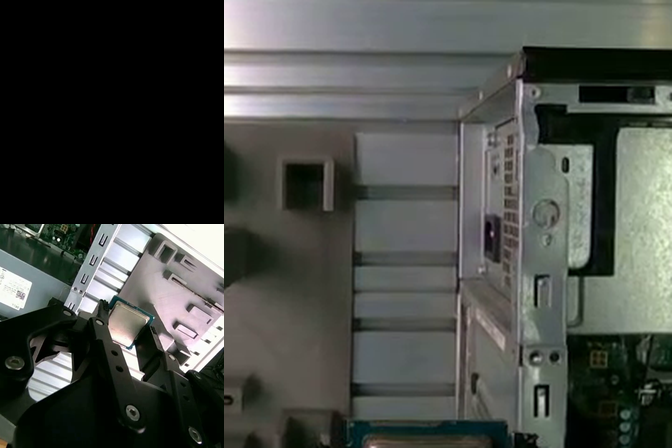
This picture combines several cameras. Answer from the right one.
**Question:** Quick one: depth of point (239, 252)? Write numbers in words.
**Answer:** three hundred sixty-one millimetres

**Question:** Quick one: depth of point (322, 70)? Write numbers in words.
**Answer:** three hundred eighty-five millimetres

**Question:** Quick one: depth of point (397, 247)? Write numbers in words.
**Answer:** three hundred ninety-five millimetres

**Question:** Quick one: depth of point (379, 442)? Write numbers in words.
**Answer:** one hundred forty-seven millimetres

**Question:** Quick one: depth of point (641, 324)? Write numbers in words.
**Answer:** two hundred forty-eight millimetres

**Question:** Quick one: depth of point (626, 12)? Write numbers in words.
**Answer:** four hundred three millimetres

**Question:** Quick one: depth of point (344, 22)? Write numbers in words.
**Answer:** three hundred eighty-five millimetres

